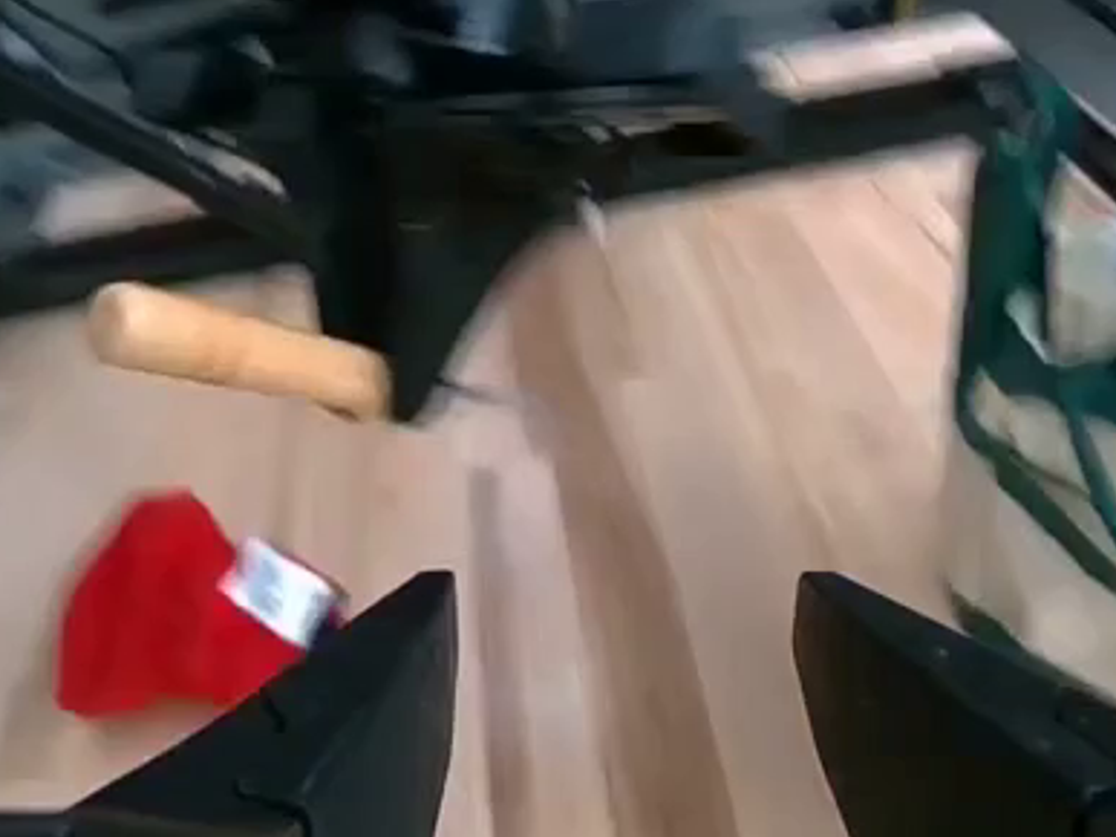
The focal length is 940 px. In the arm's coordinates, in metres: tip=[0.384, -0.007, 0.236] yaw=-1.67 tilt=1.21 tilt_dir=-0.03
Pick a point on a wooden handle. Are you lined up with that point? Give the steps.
Wooden handle: pixel (162, 333)
Spot straight below the gripper: below the image
Error right in the image ≈ -0.092 m
Error up in the image ≈ 0.086 m
Image right, in the arm's axes = (cos(yaw), sin(yaw)) = (cos(-1.67), sin(-1.67)) = (-0.099, -0.995)
Image up, in the arm's axes = (-sin(yaw), cos(yaw)) = (0.995, -0.099)
Move = error right * image right + error up * image up = -0.092 * (-0.099, -0.995) + 0.086 * (0.995, -0.099) = (0.095, 0.083) m
Target = tip + move = (0.384, -0.007) + (0.095, 0.083) = (0.479, 0.076) m
Length of the move = sqrt(0.095^2 + 0.083^2) = 0.126 m
Lined up (within 0.02 m)? 0.126 >= 0.02, so no
